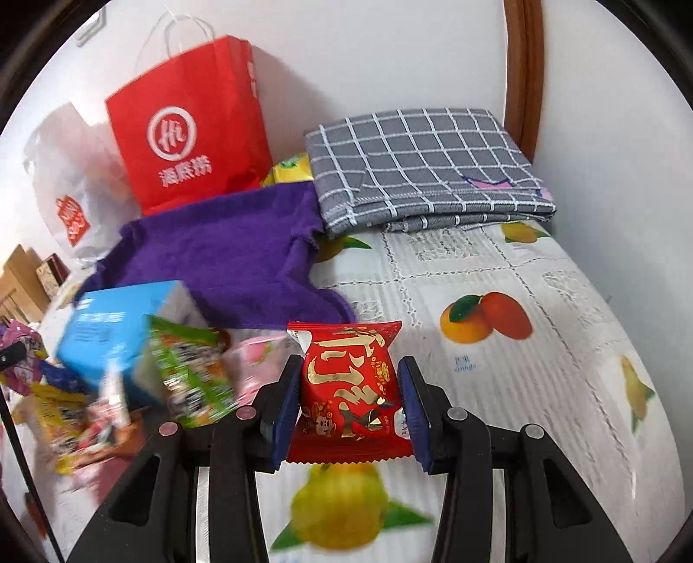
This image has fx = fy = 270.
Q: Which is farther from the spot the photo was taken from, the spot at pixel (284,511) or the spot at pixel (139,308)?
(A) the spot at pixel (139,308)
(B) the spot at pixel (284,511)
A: A
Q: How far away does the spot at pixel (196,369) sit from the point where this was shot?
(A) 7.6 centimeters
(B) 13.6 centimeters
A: B
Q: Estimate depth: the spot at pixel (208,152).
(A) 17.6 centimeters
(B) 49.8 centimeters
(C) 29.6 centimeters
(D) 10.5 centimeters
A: C
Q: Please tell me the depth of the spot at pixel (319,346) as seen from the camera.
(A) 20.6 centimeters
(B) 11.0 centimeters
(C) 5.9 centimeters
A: B
